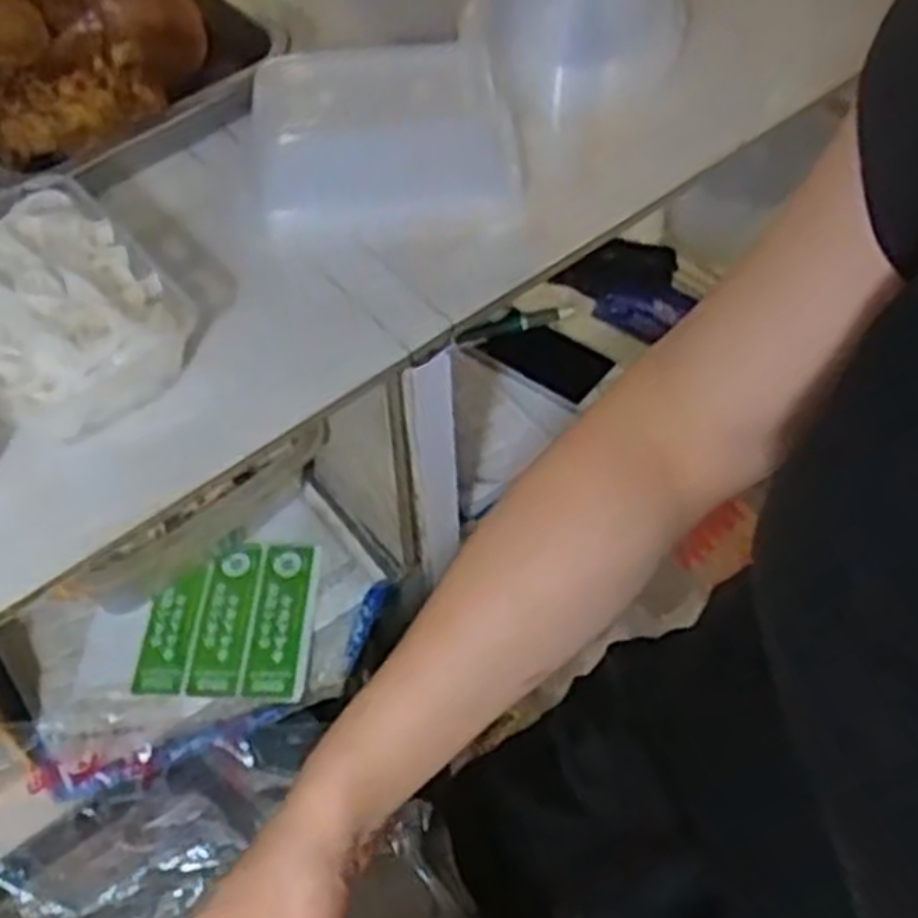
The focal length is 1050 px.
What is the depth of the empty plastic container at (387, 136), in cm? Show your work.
Edge pixels: (253, 136), (516, 136)
Physical span ~ 15.2 cm
Apparent span = 516 - 253 = 263 px
Depth = focal length * physical span / apparent span = 1050 * 15.2 / 263 = 60.7 cm
